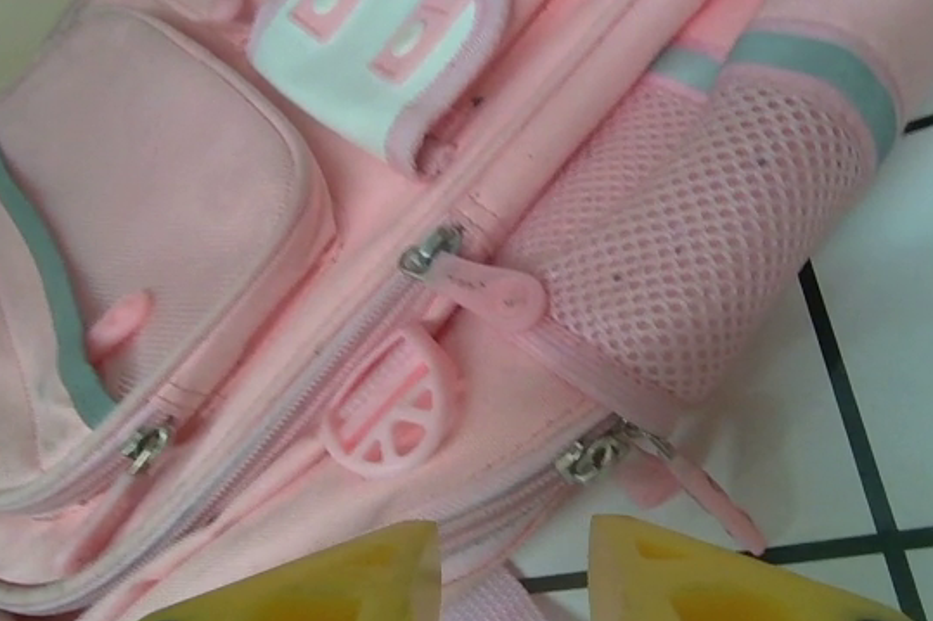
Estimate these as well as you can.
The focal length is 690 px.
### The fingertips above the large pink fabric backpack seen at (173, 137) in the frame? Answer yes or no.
No.

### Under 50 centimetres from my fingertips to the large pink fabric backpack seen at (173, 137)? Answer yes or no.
Yes.

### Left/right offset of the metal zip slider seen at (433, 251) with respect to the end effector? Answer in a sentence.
Compared with the fingertips, the metal zip slider seen at (433, 251) sits off to the side by 1.9 centimetres left.

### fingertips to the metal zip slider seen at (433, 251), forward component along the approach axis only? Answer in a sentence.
Measured along the approach axis, the fingertips are short of the metal zip slider seen at (433, 251) by 8.9 centimetres.

